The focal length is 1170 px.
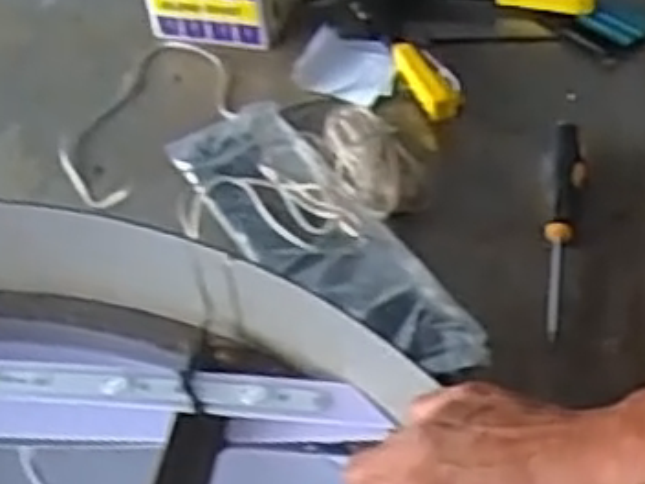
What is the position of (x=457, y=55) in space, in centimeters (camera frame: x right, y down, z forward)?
(11.7, -16.1, 101.3)

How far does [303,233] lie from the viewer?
86.8cm

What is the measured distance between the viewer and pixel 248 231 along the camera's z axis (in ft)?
2.878

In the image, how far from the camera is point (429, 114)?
0.948 m

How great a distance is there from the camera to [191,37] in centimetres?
105.6

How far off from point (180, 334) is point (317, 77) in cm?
35.1

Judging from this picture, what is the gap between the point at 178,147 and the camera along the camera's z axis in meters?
0.952

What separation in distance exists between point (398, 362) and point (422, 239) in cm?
26.6

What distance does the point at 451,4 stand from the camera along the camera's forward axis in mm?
1056

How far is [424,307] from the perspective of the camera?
768 millimetres

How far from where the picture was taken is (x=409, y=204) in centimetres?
87.2

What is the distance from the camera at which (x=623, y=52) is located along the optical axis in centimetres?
99.4

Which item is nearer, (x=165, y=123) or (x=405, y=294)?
(x=405, y=294)

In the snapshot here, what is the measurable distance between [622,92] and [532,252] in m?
0.209

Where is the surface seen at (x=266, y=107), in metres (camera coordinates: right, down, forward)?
(-0.047, -0.113, 0.986)

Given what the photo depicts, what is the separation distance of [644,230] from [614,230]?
2.3cm

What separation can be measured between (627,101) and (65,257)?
497 millimetres

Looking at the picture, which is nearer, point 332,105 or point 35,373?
point 35,373

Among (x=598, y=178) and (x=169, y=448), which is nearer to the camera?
(x=169, y=448)

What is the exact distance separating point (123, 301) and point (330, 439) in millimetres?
171

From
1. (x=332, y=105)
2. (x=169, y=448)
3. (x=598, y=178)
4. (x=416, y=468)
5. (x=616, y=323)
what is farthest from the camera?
(x=332, y=105)

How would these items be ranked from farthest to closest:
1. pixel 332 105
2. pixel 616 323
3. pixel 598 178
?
pixel 332 105 > pixel 598 178 > pixel 616 323

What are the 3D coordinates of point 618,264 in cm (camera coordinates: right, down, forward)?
(21.1, 1.6, 82.7)
